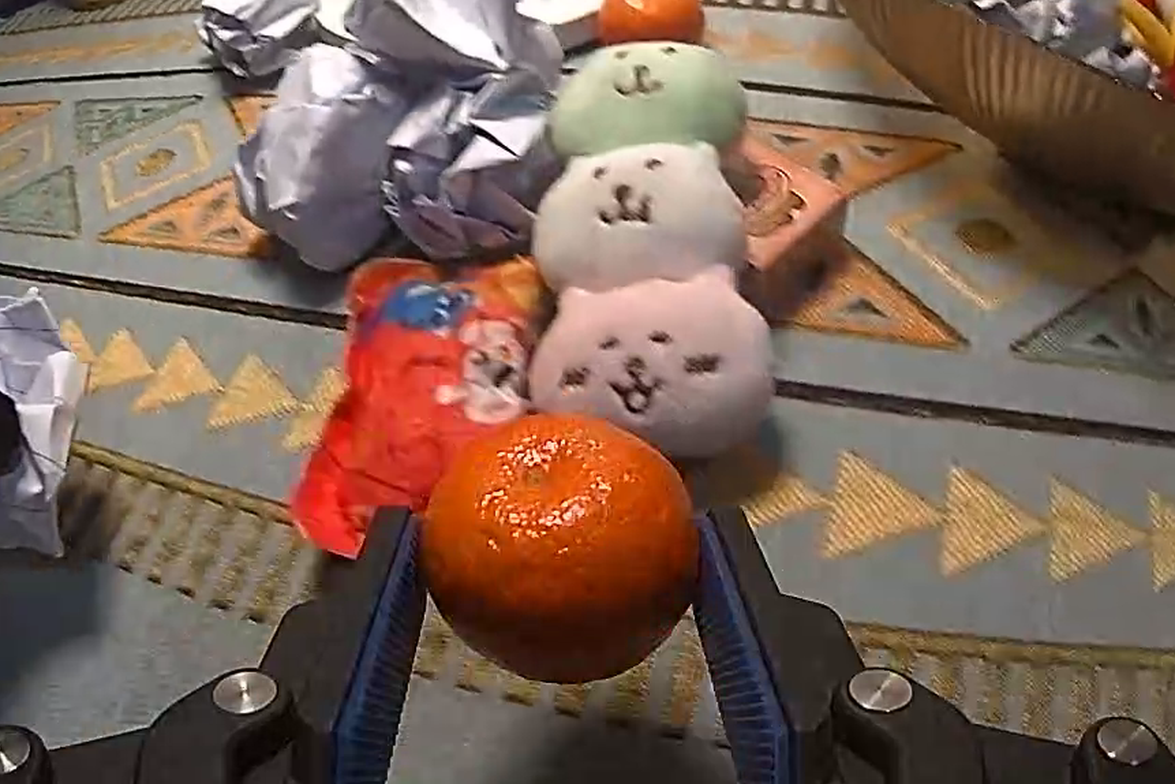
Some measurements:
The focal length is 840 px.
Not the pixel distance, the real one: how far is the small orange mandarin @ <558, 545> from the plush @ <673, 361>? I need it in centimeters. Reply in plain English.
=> Roughly 7.5 centimetres in a straight line.
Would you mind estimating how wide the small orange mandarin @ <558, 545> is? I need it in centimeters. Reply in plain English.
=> Best guess: 3.8 centimetres.
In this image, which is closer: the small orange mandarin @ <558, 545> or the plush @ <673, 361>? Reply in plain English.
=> Going with the small orange mandarin.
